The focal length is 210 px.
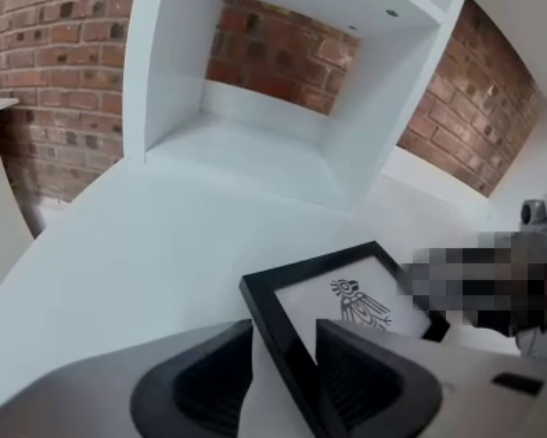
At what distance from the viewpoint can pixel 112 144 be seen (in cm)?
48.5

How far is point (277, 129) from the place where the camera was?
0.420m

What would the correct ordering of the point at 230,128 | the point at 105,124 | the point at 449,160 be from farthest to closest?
the point at 449,160 → the point at 105,124 → the point at 230,128

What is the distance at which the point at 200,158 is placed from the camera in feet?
0.784

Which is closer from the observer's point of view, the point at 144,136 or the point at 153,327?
the point at 153,327

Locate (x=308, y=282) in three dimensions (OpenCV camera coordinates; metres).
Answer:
(0.024, 0.045, 0.143)

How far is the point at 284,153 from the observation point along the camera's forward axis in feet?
1.092

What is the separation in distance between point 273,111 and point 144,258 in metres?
0.372

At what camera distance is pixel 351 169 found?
27.6 centimetres

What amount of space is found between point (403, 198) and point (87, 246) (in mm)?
491

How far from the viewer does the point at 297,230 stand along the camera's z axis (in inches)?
8.05

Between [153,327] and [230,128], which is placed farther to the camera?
[230,128]

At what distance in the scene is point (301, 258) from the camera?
0.177 meters

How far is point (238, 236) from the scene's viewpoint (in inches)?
6.92

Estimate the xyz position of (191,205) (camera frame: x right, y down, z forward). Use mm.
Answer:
(-76, -12, 187)

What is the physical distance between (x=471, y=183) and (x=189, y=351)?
39.15 inches

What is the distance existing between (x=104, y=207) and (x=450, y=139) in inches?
32.54

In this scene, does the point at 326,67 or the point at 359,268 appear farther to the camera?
the point at 326,67

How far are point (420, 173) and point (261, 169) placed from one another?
0.477m

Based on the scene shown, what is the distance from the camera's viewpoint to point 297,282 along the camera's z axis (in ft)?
0.464

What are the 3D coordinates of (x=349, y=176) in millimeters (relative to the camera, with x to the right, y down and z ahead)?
(105, -59, 276)

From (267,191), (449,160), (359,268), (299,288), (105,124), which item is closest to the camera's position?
(299,288)

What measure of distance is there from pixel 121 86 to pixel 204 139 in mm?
360
